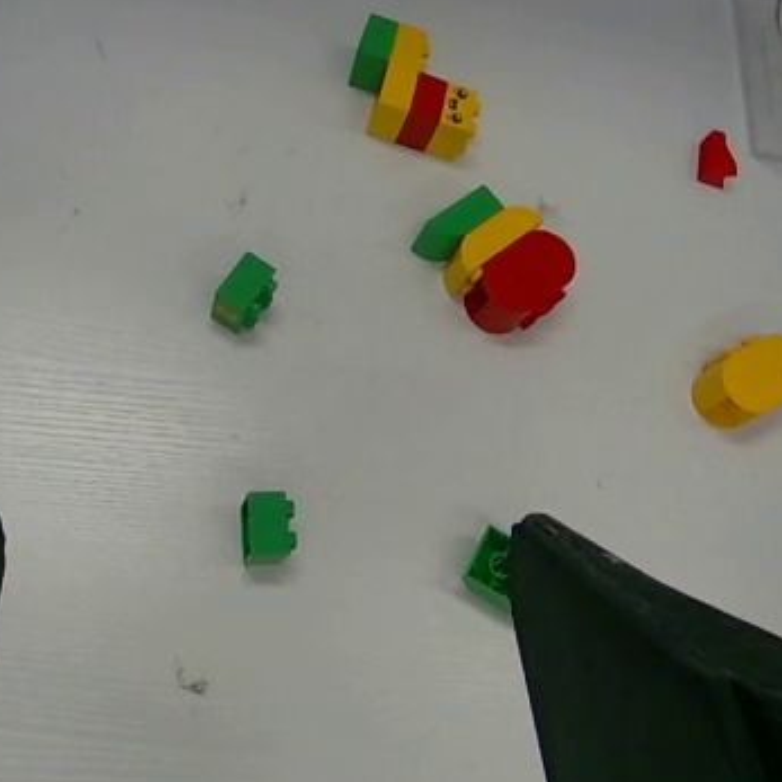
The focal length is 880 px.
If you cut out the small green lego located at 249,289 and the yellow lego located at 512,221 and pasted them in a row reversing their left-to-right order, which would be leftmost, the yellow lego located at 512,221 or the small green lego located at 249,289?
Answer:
the yellow lego
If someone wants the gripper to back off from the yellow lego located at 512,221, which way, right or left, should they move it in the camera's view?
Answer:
left
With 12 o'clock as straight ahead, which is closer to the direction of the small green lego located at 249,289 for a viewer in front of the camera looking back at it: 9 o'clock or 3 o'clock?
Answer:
3 o'clock
